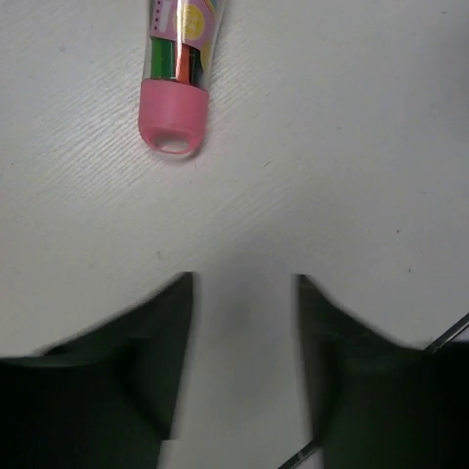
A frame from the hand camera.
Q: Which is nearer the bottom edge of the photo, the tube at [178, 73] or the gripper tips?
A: the gripper tips
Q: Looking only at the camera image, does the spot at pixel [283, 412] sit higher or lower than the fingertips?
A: lower
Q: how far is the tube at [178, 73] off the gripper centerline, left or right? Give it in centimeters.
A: left: 4.3
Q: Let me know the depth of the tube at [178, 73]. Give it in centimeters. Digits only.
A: 22.6
